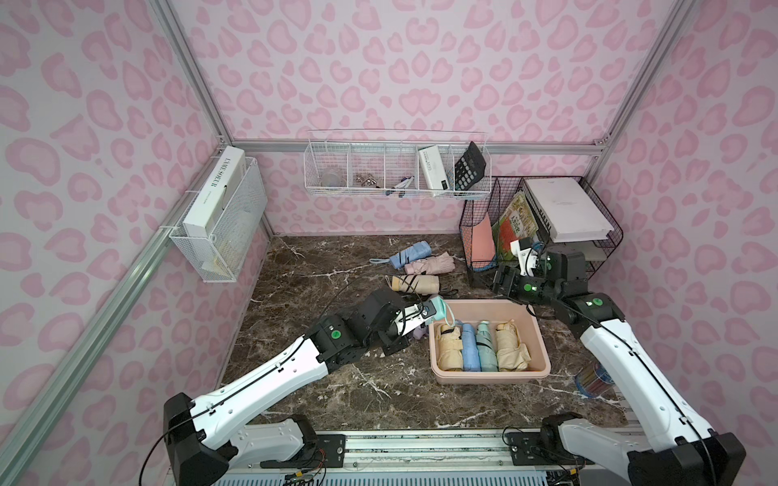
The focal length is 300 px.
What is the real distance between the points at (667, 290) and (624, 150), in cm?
43.7
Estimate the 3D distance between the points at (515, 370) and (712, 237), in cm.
53.5
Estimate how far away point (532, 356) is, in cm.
82.7
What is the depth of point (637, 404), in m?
0.44
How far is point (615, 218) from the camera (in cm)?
93.3
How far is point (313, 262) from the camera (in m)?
1.15
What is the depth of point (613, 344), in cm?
47.4
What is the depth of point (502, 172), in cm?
106.9
